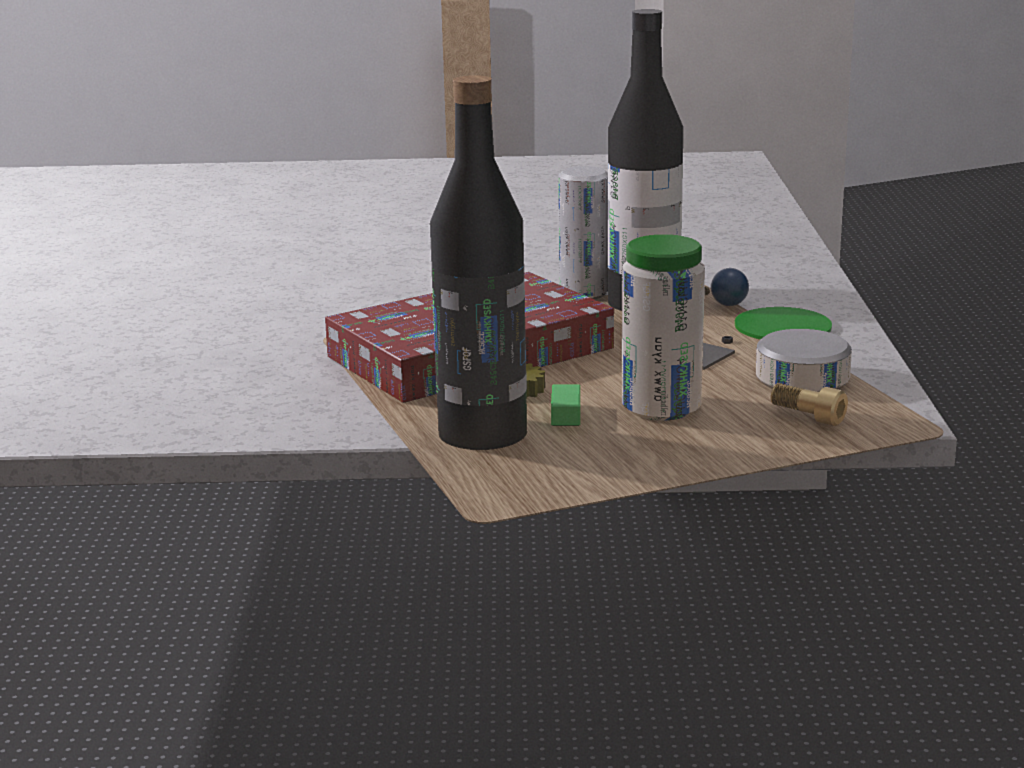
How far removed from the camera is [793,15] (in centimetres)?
250.9

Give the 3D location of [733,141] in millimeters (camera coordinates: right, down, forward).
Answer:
(365, -400, 2584)

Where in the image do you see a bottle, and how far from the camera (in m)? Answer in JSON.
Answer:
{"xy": [643, 153], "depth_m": 1.554}

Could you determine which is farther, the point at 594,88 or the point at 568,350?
the point at 594,88

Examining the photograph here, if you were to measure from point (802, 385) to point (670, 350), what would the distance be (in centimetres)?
14.7

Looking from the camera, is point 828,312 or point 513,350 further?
point 828,312

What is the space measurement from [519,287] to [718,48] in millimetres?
1377

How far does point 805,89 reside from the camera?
100.50 inches

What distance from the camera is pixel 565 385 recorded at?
4.528 ft

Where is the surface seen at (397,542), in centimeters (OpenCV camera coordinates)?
(-19.5, 27.0, 266.6)

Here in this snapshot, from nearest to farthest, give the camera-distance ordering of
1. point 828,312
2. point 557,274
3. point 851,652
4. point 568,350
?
point 568,350 → point 828,312 → point 557,274 → point 851,652

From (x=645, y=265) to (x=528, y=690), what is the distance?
3.529 ft

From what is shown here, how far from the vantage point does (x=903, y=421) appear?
1341mm

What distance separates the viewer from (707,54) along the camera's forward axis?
2.531 meters

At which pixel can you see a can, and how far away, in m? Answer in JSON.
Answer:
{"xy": [803, 359], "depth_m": 1.389}

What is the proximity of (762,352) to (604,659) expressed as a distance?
99.6cm

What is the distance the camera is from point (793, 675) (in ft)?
7.398

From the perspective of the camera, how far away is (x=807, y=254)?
1.801 m

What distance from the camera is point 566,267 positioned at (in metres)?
1.651
